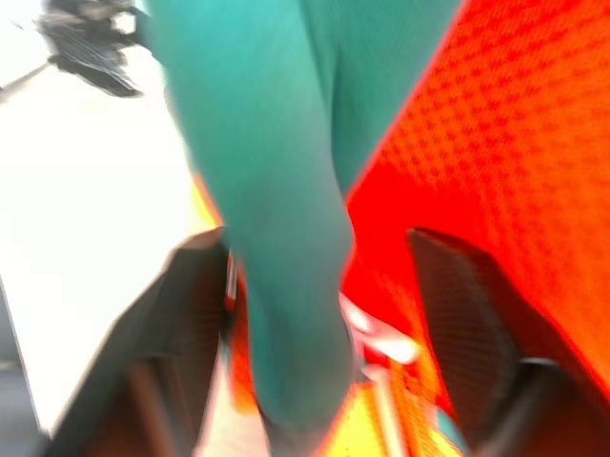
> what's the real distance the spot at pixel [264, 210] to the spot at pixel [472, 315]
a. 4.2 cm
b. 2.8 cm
a.
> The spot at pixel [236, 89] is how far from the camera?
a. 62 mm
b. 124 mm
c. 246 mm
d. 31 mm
a.
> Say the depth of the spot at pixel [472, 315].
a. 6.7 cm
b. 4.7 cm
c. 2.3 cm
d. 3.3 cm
a.
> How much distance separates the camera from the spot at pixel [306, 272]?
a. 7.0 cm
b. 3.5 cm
a.
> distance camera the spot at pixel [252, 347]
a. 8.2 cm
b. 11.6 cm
a.
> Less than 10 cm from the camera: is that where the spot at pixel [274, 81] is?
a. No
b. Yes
b.
